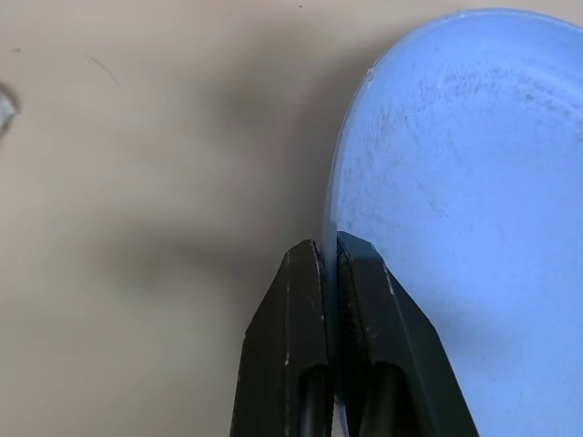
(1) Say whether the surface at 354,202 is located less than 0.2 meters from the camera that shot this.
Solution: Yes.
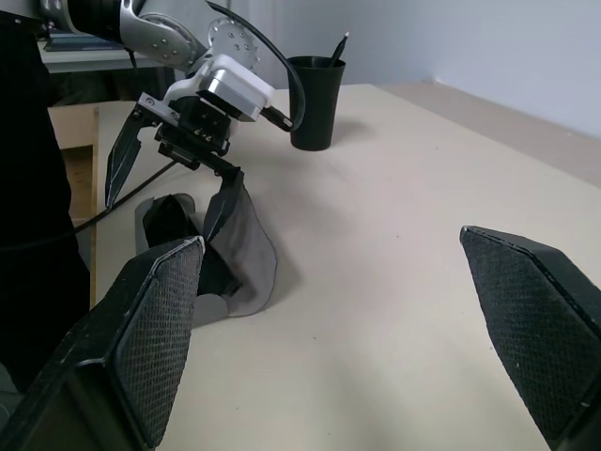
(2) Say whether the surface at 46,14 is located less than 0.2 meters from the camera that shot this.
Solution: No.
